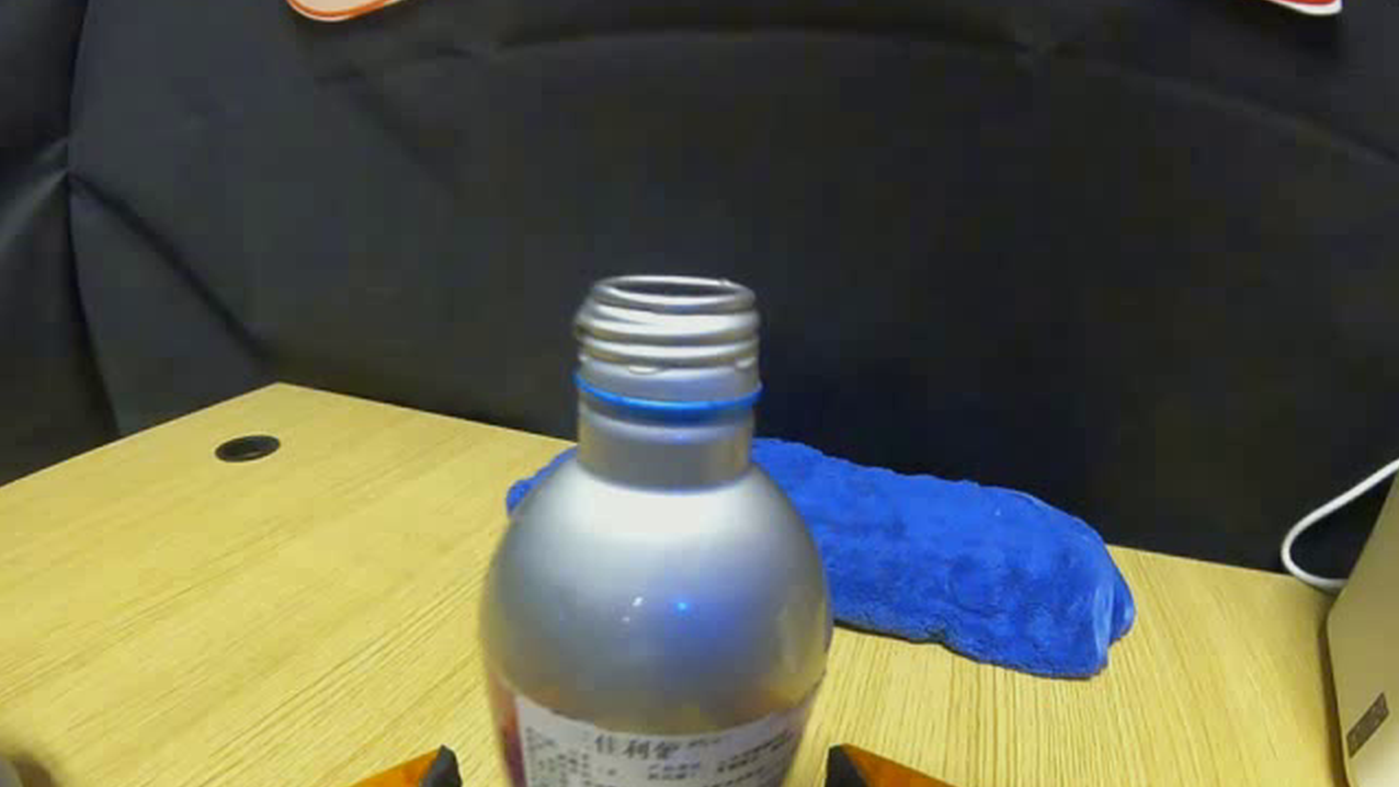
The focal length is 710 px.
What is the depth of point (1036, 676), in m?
0.293
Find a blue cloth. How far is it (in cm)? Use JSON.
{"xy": [965, 568], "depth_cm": 32.2}
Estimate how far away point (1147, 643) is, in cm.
30.0
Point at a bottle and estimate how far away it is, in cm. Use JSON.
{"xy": [654, 584], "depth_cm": 9.4}
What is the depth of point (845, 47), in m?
0.316
